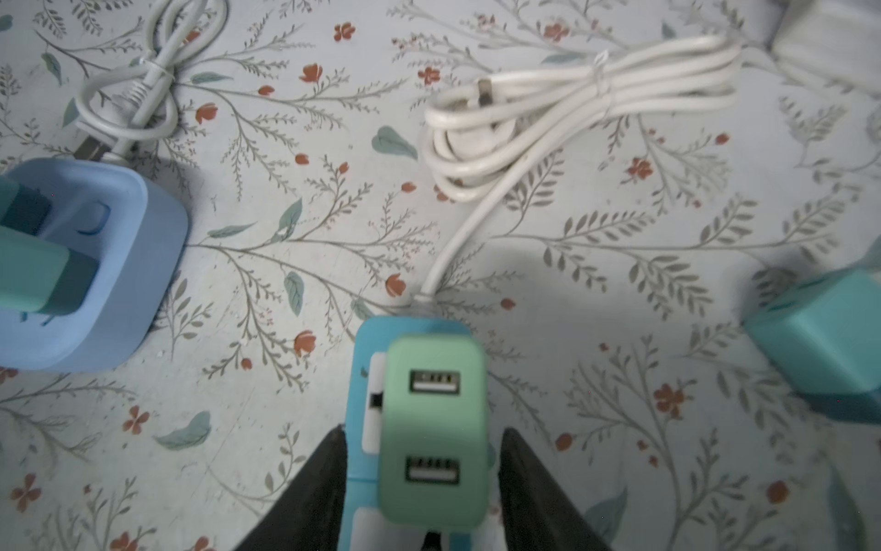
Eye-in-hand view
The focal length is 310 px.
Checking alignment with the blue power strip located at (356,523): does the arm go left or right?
left
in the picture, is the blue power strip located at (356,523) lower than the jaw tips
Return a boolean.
true
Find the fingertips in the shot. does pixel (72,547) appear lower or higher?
lower
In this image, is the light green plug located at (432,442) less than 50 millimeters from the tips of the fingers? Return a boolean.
true
